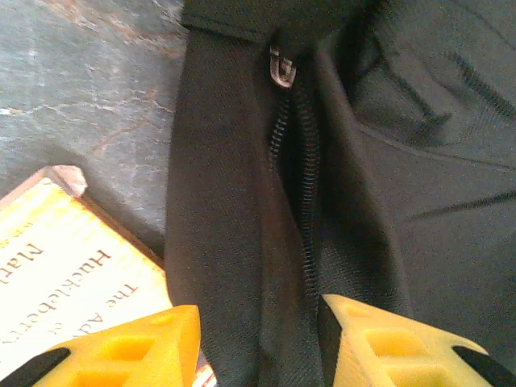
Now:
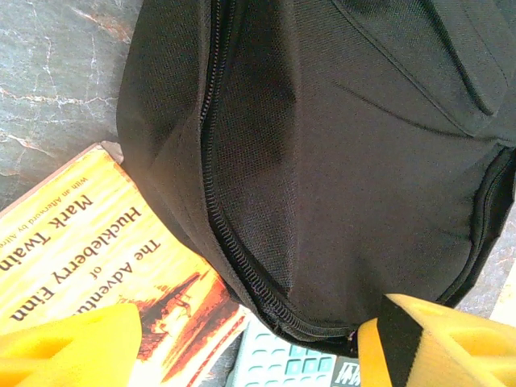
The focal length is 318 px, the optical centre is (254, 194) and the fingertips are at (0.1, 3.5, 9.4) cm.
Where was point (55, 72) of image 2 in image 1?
out of view
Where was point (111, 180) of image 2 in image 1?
[68, 220]
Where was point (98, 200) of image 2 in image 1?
[52, 246]
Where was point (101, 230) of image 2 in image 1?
[61, 281]
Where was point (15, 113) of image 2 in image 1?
out of view
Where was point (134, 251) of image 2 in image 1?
[106, 299]
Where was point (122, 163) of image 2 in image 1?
[84, 196]
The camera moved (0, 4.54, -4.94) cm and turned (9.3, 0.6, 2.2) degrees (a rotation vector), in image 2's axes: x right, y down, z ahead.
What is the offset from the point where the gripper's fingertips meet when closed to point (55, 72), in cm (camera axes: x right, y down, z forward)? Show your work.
Same point in image 1: out of view, so can't triangulate
Depth: about 17.7 cm
Right of the camera: about -11.2 cm
Down from the camera: about -6.9 cm
From the fingertips = (right, down, depth) - fingertips = (-11.2, -6.9, 17.7) - (0.1, 3.5, 9.4) = (-11.3, -10.4, 8.3) cm
Between the fingers? no
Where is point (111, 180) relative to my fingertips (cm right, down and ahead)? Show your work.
Same point in image 1: (68, 220)
Lens distortion: small
With the camera's turn undone = (68, 220) rotated by (-9.3, -0.6, -2.2) degrees = (60, 281)
Shift in y = 281 - 180 = 101 px
Pixels from centre = 281 - 194 = 87 px
Depth = (focal length * move down - pixels from centre * move ahead) / shift = (318 * 4.54 - 87 * (-4.94)) / 101 = (1443.72 - (-429.78)) / 101 = 1873.5 / 101 = 18.5 cm
Right of the camera = (x - centre x) * depth / focal length = (111 - 254) * 18.5 / 318 = -8.3 cm
Down from the camera = (y - centre y) * depth / focal length = (180 - 194) * 18.5 / 318 = -0.8 cm
From the fingertips = (right, down, depth) - fingertips = (-8.3, -0.8, 18.5) - (0.1, 3.5, 9.4) = (-8.4, -4.3, 9.1) cm
Between the fingers? no
